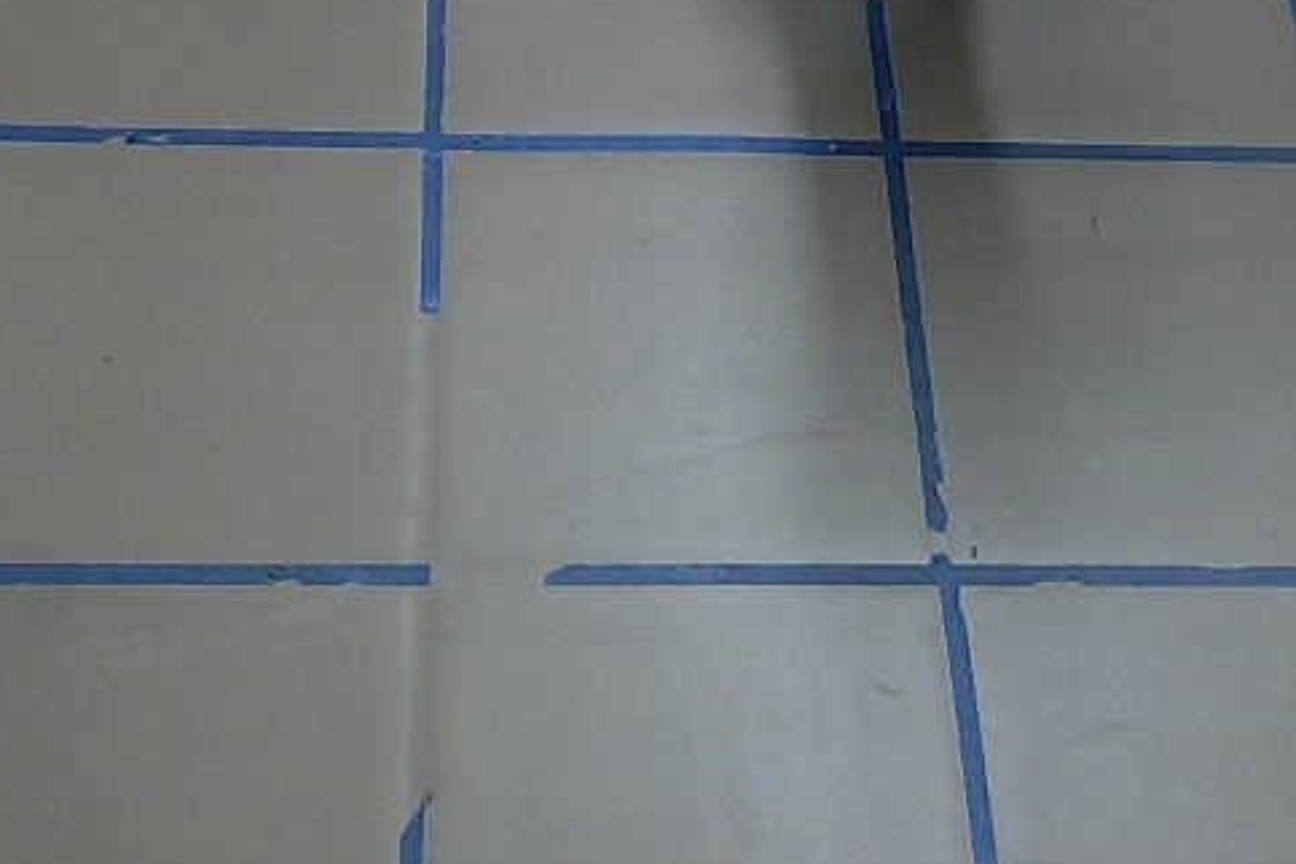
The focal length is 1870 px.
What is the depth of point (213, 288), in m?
0.92
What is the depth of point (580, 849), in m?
0.80
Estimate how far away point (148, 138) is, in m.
0.96
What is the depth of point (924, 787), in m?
0.81
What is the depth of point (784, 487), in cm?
87.9
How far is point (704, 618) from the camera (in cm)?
84.9
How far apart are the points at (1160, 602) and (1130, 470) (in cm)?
6.6
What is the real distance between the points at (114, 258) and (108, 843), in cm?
28.9
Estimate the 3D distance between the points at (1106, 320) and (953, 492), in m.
0.13
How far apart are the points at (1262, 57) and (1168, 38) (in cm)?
5.2
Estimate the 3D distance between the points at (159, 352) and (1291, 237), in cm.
57.8
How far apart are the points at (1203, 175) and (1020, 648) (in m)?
0.29
